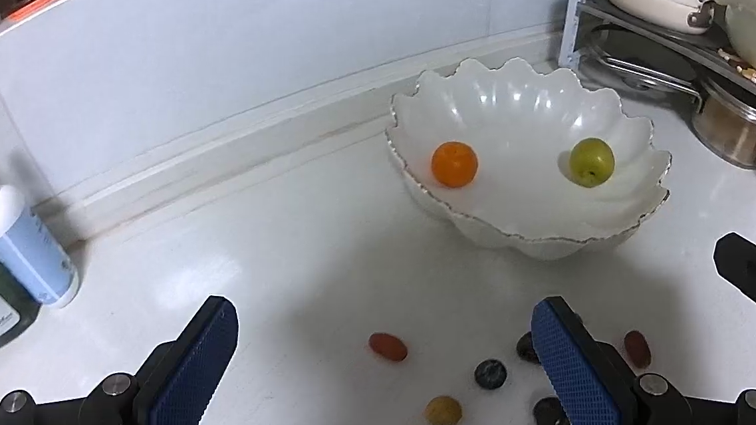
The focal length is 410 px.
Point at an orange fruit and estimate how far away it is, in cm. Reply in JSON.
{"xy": [453, 165], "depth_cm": 37.8}
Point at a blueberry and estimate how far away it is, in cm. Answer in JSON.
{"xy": [490, 374], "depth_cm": 25.1}
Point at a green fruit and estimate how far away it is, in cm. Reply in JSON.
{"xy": [591, 161], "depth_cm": 37.4}
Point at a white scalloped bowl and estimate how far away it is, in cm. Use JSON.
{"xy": [621, 233], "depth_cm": 26.4}
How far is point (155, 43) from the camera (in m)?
0.32
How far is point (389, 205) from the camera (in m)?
0.39
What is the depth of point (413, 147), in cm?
39.5
